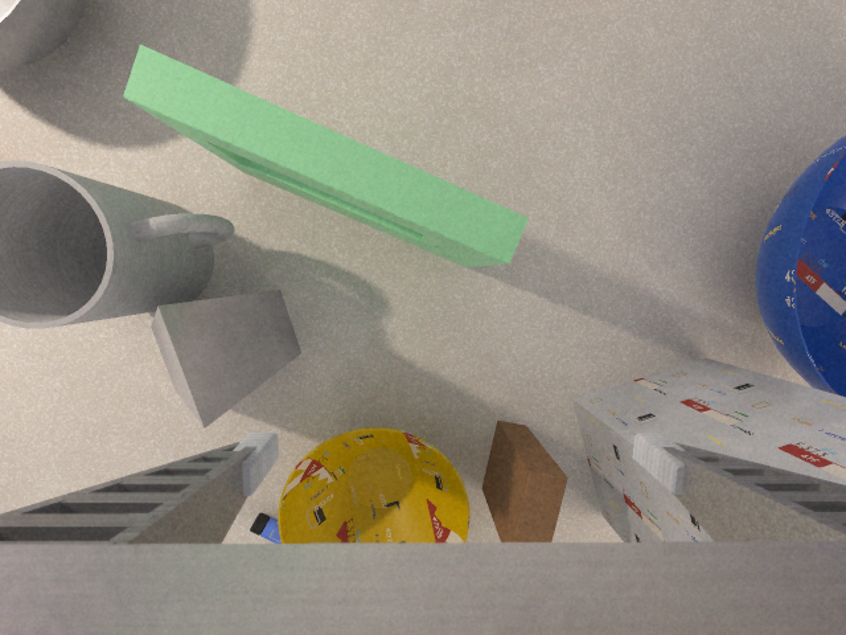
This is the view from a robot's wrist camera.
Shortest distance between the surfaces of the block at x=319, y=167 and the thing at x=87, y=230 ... 1.3 inches
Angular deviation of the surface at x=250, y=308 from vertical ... 0°
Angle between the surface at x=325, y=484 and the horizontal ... 49°
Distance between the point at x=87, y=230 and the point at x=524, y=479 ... 13.0 inches
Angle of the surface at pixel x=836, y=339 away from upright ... 53°
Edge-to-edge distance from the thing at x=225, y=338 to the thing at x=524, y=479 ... 6.4 inches
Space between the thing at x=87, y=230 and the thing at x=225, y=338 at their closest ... 0.3 inches
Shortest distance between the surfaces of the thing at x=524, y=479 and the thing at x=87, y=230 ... 9.1 inches
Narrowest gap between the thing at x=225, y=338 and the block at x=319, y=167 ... 2.7 inches
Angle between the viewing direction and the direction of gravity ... 7°
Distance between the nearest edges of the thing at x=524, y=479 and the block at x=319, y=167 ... 4.9 inches
